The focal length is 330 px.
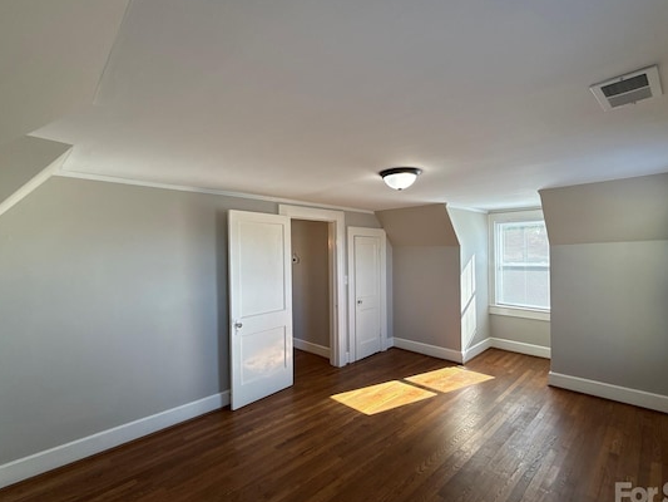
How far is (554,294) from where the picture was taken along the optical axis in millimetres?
3784

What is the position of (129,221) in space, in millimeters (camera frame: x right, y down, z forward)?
(-1786, -255, 2910)

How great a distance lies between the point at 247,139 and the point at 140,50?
0.84 metres

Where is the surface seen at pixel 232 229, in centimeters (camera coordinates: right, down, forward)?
(-105, -22, 342)

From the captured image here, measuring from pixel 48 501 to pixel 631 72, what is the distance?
3.96 meters

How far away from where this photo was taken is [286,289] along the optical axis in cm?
396

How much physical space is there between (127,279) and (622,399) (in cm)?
503

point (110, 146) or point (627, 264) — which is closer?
point (110, 146)

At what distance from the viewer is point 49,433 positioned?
8.23 ft

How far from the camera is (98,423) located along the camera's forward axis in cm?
272

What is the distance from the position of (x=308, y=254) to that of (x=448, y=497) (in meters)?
3.77

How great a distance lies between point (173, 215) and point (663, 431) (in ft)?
16.0

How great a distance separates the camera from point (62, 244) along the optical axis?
8.47 feet

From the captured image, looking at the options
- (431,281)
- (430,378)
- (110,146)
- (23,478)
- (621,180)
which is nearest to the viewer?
(110,146)

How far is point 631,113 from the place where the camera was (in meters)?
1.58

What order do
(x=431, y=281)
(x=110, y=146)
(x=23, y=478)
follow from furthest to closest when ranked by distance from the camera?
1. (x=431, y=281)
2. (x=23, y=478)
3. (x=110, y=146)

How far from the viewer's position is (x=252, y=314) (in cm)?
360

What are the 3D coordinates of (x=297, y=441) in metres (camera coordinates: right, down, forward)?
(-0.31, 1.65, 2.82)

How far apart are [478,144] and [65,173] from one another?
3.04 metres

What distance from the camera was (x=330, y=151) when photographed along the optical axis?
211 centimetres

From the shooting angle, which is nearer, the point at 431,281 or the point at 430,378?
the point at 430,378

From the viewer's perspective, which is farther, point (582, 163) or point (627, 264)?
point (627, 264)

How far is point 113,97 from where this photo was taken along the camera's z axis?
1395 mm
